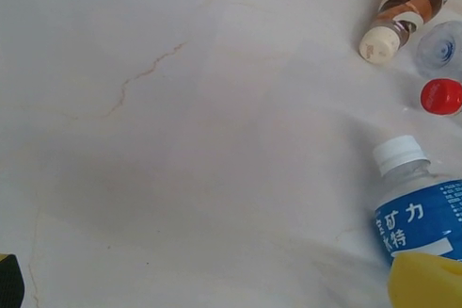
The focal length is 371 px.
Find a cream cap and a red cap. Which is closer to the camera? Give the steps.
Cream cap: at (380, 45), depth ≈ 33.5 cm
Red cap: at (447, 97), depth ≈ 29.5 cm
Depths: 29.5 < 33.5
Answer: red cap
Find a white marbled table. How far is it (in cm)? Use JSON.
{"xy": [132, 97], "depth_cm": 27.0}
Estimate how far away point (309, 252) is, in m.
0.243
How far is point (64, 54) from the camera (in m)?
0.275
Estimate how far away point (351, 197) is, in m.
0.272
